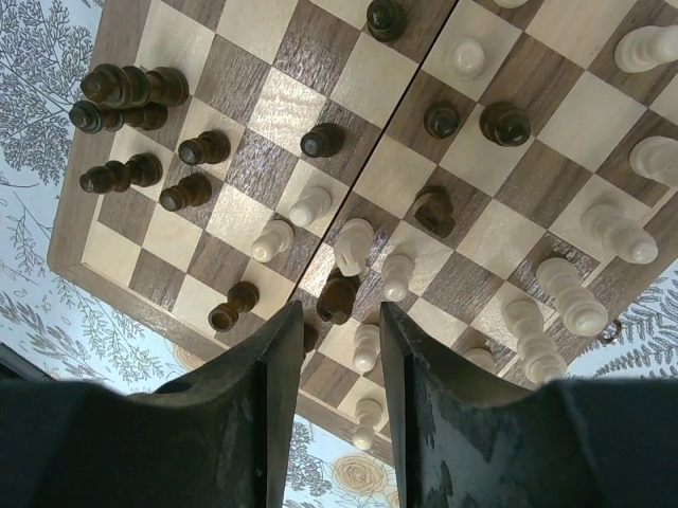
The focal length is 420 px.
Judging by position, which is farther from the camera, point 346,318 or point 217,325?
point 217,325

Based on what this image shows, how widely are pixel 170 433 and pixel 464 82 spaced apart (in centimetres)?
17.4

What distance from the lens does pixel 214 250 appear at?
228mm

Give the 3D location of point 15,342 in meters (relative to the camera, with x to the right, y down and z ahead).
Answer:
(-0.258, 0.066, 0.323)

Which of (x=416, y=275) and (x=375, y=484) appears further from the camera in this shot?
(x=375, y=484)

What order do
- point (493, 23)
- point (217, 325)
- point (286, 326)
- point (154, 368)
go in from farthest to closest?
point (154, 368) > point (217, 325) > point (493, 23) > point (286, 326)

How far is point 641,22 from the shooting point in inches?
6.14

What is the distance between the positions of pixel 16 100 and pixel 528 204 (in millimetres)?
294

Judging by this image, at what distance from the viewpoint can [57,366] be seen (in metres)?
0.324

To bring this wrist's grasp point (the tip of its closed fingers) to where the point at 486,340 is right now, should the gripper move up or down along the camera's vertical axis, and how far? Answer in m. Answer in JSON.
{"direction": "down", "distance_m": 0.024}

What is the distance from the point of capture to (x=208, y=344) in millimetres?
253

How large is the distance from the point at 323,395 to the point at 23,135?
9.61 inches

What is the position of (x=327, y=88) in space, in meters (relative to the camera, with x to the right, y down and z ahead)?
(-0.007, -0.077, 0.186)

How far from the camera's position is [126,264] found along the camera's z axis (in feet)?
0.799

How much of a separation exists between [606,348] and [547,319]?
57 millimetres

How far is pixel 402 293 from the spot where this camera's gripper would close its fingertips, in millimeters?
48

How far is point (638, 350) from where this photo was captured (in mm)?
230

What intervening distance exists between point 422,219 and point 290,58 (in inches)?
3.71

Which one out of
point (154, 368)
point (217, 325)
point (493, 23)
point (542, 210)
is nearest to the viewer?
point (493, 23)

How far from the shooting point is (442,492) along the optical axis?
68mm

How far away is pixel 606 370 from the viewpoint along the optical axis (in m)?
0.238

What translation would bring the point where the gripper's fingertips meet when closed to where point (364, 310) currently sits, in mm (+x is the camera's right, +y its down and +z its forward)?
(13, 9, 74)

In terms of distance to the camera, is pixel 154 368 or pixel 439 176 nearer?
pixel 439 176

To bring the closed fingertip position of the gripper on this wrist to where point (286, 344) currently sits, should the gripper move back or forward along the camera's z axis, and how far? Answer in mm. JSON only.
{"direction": "back", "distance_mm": 35}

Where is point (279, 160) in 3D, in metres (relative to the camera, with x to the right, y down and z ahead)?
(-0.031, -0.048, 0.202)

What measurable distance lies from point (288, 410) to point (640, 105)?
17.8 cm

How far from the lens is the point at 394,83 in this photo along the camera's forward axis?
180 mm
